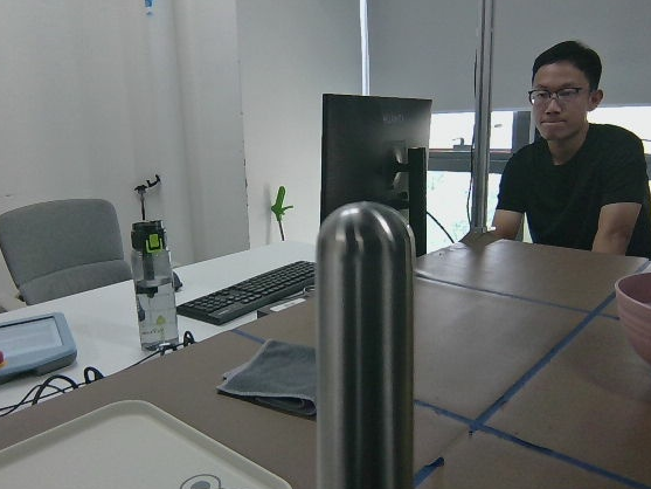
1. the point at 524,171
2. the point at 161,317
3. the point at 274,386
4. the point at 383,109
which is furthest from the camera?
the point at 524,171

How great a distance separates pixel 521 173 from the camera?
1.713m

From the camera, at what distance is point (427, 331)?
2.573 feet

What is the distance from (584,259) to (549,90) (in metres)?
0.622

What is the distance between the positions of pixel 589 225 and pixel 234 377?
129.7cm

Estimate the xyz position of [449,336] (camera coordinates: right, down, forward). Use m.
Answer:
(0.175, 0.130, 0.768)

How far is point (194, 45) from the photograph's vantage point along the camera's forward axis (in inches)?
97.07

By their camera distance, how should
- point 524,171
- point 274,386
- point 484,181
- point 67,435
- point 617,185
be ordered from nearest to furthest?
point 67,435 < point 274,386 < point 484,181 < point 617,185 < point 524,171

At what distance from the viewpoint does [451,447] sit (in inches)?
20.03

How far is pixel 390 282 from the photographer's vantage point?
99 millimetres

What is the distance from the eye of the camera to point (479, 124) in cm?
130.4

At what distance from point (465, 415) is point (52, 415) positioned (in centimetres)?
44.0

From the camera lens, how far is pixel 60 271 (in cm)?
190.0

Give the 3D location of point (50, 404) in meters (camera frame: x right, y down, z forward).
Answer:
(-0.308, 0.179, 0.607)

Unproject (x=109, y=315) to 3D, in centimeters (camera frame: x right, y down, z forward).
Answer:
(-46.4, 15.2, 116.5)

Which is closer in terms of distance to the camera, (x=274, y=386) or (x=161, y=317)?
(x=274, y=386)

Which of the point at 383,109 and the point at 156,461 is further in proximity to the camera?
the point at 383,109

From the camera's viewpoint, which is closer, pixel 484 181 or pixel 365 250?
pixel 365 250

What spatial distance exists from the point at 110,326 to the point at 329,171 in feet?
1.780

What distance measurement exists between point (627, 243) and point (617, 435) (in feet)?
3.738

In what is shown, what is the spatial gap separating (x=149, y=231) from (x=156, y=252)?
4.1 centimetres

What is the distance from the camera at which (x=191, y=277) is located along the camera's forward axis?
1.424 m

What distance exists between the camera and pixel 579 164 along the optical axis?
5.217ft
